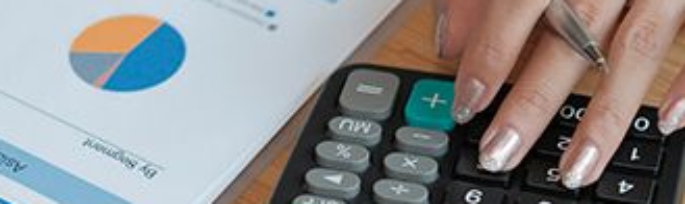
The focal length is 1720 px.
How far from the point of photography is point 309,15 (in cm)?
78

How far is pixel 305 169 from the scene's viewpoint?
673 millimetres

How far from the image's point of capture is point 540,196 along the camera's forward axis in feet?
2.14

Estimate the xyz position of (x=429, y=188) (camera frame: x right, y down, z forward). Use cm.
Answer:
(3, 3, 66)

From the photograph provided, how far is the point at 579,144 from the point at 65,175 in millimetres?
208

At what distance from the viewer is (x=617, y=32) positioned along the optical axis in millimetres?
730

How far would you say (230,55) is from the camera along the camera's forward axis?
756 mm

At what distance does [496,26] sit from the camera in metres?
0.72

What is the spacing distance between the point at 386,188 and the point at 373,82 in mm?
70

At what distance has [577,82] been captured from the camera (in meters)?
0.73

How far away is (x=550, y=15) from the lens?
0.73 m

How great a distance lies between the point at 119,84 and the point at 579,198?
21 cm

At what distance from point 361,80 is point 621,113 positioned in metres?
0.11

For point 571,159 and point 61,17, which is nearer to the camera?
point 571,159

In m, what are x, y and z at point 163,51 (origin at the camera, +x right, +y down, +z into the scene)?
(-0.08, -0.02, 0.76)

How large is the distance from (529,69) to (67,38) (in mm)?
208

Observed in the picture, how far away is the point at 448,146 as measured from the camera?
680mm

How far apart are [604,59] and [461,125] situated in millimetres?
74

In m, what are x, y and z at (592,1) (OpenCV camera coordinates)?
(0.11, -0.04, 0.74)
